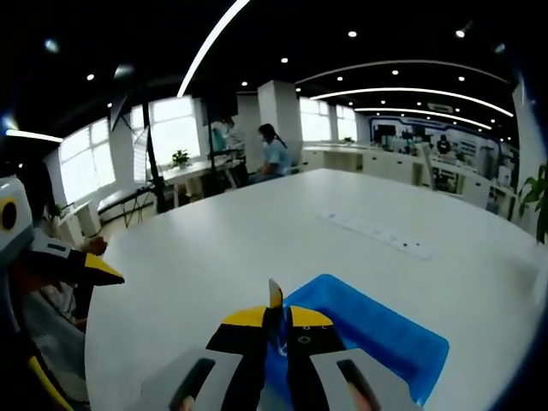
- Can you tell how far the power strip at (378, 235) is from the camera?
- Roughly 339 mm.
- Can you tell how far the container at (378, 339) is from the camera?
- Roughly 134 mm.
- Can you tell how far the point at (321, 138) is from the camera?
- Roughly 5047 mm.
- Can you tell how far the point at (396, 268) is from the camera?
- Roughly 244 mm.
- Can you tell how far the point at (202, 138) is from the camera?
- Roughly 3905 mm.
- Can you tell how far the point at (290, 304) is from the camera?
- Roughly 167 mm.
